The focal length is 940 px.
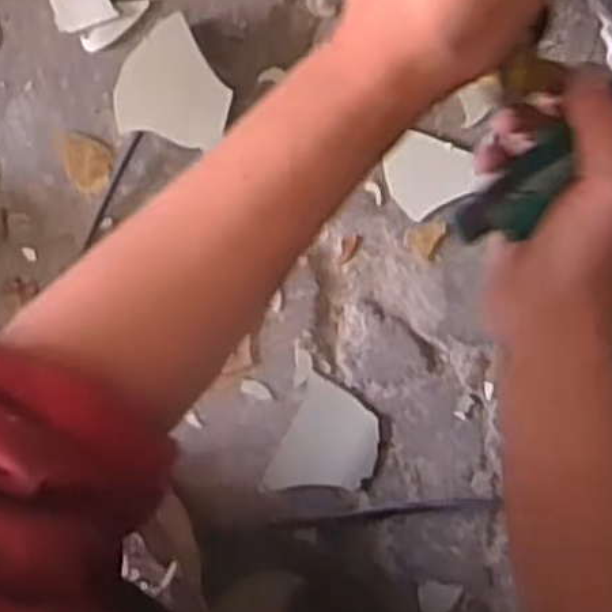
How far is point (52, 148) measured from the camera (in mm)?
739

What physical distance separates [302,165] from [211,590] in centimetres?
48.3

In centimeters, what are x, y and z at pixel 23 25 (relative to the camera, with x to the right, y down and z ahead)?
(-22.4, -22.3, 73.4)

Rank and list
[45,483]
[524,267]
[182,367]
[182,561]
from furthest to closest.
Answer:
[182,561]
[524,267]
[182,367]
[45,483]

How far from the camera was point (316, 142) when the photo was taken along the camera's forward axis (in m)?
0.344

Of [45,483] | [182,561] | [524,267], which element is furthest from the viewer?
[182,561]

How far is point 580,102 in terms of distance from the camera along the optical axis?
38.9 cm

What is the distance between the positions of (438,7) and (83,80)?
18.44 inches

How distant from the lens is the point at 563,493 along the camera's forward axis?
0.399m

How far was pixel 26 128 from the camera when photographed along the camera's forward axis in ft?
2.429

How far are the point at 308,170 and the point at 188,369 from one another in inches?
3.46

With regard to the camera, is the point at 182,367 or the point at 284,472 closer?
the point at 182,367

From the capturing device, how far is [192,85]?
696 millimetres

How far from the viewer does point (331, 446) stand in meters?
0.722

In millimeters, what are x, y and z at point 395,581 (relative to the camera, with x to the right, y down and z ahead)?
(69, 214, 739)

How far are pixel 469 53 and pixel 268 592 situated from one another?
50.3cm

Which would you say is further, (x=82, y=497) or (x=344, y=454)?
(x=344, y=454)

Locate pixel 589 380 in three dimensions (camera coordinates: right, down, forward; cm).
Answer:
(11.7, 3.1, 39.2)

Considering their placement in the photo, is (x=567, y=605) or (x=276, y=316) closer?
(x=567, y=605)

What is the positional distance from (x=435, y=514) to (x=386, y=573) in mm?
64

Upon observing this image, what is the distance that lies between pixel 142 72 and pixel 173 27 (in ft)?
0.136

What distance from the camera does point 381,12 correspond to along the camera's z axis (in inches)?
13.49

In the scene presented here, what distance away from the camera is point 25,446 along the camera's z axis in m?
0.316
